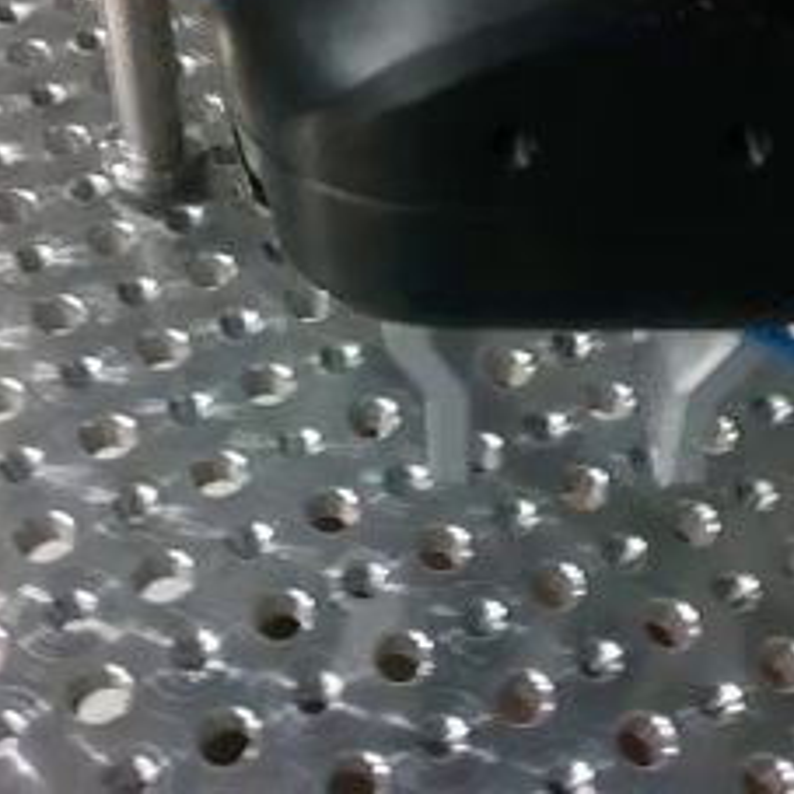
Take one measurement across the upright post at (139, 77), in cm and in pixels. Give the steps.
True span ≈ 1.2 cm
Edge pixels: (111, 80), (177, 73)
Apparent span = √((177 - 111)² + (80 - 73)²) = 66 px
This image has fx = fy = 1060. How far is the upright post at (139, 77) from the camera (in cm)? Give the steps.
Distance = focal length × true span / apparent span = 1060 × 1.2 / 66 = 19.3 cm
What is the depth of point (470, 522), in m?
0.18
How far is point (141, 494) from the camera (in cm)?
17.7
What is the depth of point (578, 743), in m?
0.17
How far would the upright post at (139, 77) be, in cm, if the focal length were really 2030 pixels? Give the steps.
Distance = focal length × true span / apparent span = 2030 × 1.2 / 66 = 36.9 cm
